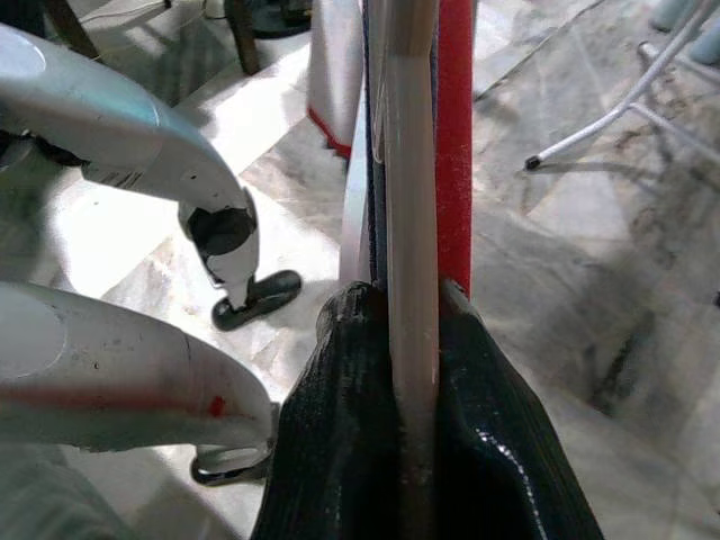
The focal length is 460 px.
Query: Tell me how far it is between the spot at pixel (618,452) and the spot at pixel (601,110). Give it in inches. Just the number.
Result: 31.3
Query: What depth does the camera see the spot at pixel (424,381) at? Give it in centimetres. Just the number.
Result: 6.1
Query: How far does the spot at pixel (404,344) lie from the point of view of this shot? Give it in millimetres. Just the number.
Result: 62
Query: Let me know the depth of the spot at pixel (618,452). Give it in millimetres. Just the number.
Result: 842
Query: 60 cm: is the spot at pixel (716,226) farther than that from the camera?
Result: yes
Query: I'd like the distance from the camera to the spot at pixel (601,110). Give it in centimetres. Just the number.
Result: 112.7
